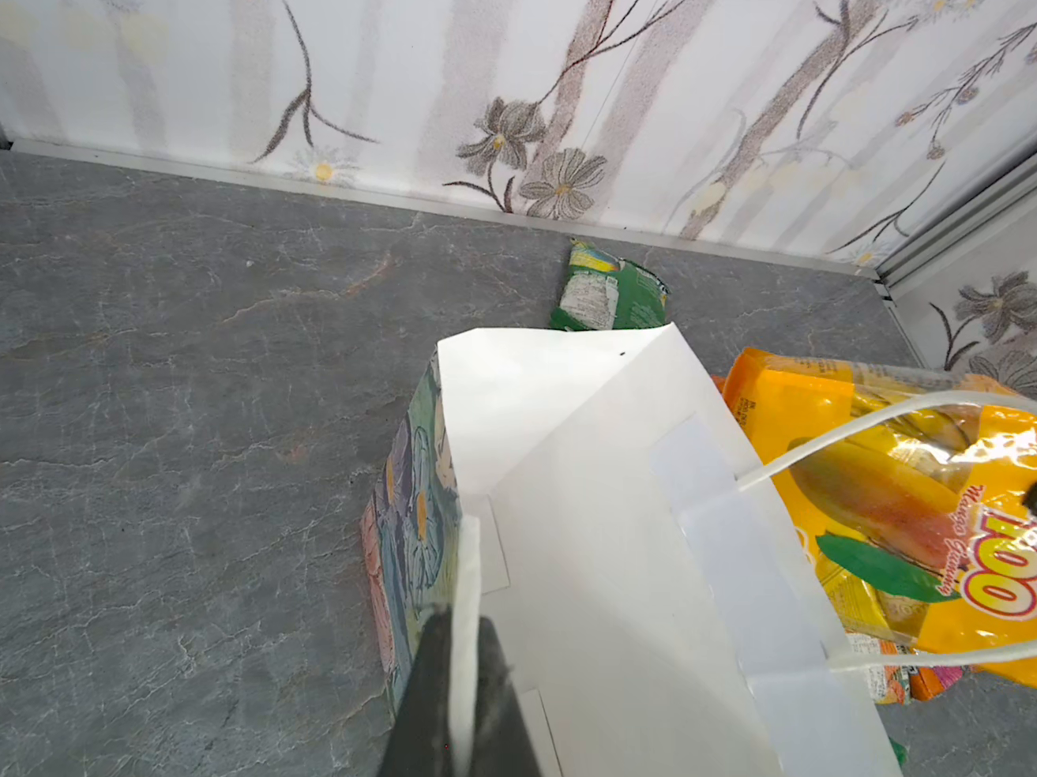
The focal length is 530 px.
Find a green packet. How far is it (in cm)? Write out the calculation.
Position in the image: (613, 291)
Opposite edges: (564, 284), (665, 313)
Span in pixels = √((665 - 564)² + (313 - 284)²) = 105 px
True span ≈ 12.1 cm
Distance = focal length · true span / span in pixels = 530 · 12.1 / 105 = 61.1 cm
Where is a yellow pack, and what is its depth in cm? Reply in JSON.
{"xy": [944, 571], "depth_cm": 25.6}
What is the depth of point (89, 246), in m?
0.463
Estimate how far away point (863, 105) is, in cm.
61.2
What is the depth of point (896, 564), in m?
0.265
